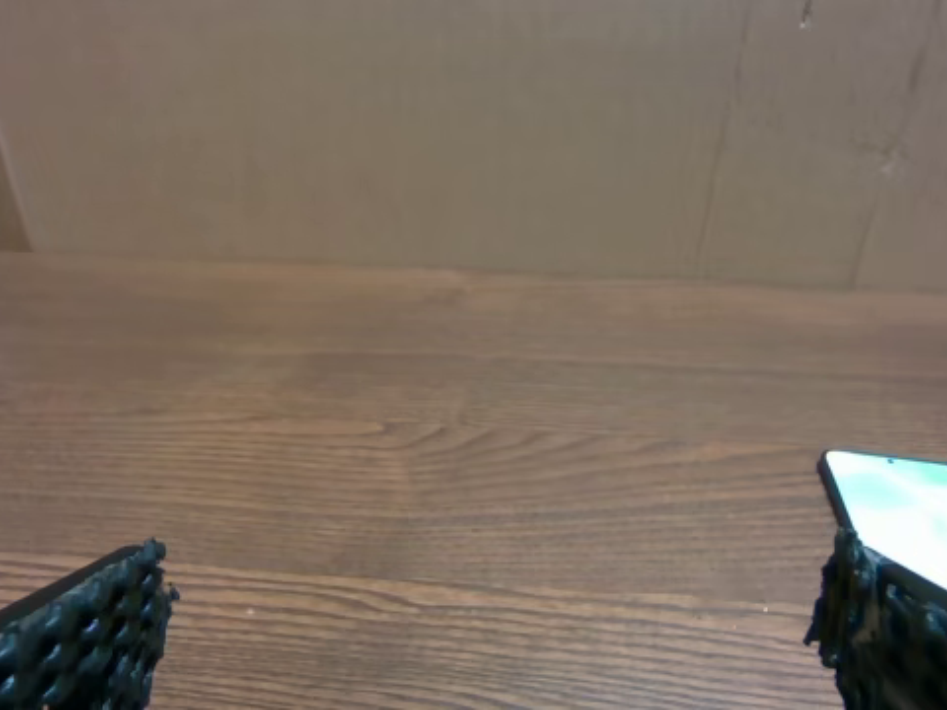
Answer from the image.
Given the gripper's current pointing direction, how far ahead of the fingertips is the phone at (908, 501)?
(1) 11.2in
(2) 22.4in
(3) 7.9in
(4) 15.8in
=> 3
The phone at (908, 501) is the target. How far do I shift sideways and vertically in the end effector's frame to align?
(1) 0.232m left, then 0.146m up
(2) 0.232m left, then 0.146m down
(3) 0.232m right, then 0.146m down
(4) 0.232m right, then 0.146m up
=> 3
